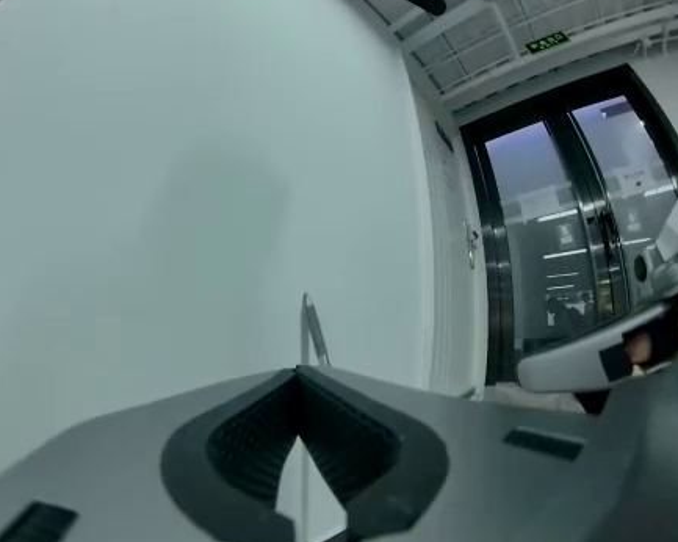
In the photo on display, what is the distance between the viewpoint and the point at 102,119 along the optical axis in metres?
0.204

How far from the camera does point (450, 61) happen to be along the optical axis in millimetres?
1600

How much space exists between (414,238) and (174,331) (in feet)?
2.604

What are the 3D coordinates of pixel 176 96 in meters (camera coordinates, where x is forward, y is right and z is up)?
(0.291, -0.280, 0.313)

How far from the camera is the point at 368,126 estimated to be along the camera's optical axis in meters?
0.742

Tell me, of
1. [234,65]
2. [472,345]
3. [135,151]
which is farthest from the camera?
[472,345]

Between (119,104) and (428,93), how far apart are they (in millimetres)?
2114

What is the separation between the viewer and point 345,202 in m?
0.592

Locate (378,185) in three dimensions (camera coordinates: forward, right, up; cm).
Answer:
(72.2, 12.9, 26.7)

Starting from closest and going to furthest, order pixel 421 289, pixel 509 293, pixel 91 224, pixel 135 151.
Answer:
pixel 91 224
pixel 135 151
pixel 421 289
pixel 509 293

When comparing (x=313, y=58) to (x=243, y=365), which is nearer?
(x=243, y=365)

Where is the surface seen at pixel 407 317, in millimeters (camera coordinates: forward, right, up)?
(770, 225, -151)

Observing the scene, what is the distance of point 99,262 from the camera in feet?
0.705

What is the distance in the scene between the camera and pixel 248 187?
39.4 centimetres

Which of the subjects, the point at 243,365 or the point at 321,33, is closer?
the point at 243,365

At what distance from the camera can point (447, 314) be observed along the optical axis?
45.02 inches

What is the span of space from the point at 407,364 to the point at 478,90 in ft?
7.906

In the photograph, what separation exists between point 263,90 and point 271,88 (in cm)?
2.8

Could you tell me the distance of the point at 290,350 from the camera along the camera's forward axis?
1.422ft

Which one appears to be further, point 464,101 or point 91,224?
point 464,101

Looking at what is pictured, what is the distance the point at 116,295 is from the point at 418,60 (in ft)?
8.458

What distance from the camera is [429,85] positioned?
1.716 meters

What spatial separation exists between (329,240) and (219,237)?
255mm
